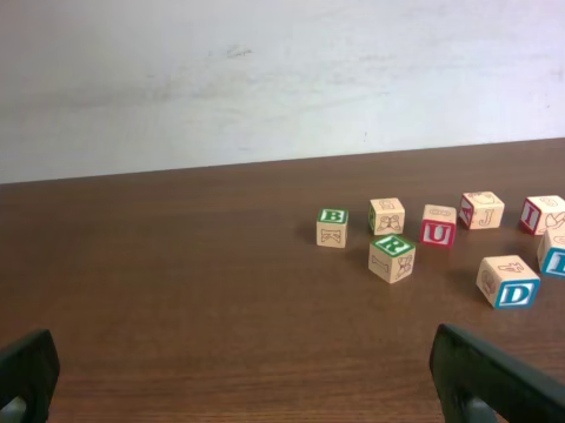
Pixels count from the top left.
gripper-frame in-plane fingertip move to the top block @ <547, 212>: right 29.6 cm, then down 9.1 cm
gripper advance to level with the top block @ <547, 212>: 26.4 cm
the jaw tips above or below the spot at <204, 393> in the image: above
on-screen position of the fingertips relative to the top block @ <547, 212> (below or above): below
